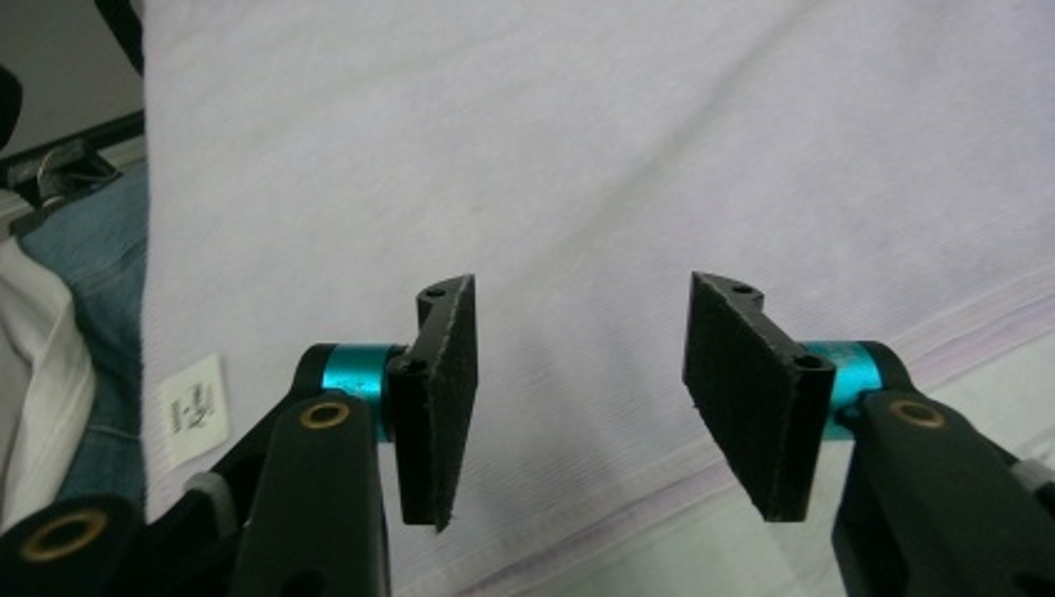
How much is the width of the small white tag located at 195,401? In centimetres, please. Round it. 2 centimetres
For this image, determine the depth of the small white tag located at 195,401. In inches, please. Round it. 6 inches
